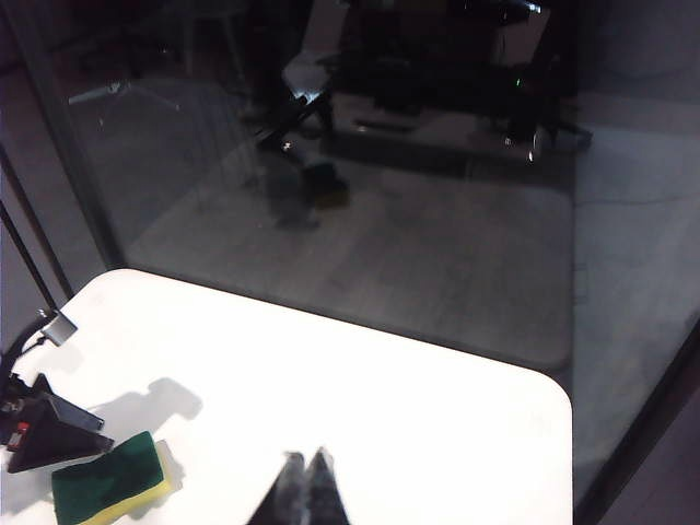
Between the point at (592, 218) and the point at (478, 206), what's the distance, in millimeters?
Best guess: 117 mm.

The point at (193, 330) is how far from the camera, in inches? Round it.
28 in, roughly.

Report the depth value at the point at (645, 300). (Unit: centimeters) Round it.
It's about 57 cm away.

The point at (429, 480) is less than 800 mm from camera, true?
yes

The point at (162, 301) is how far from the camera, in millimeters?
The camera is 756 mm from the point at (162, 301).

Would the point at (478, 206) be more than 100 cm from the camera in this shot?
no

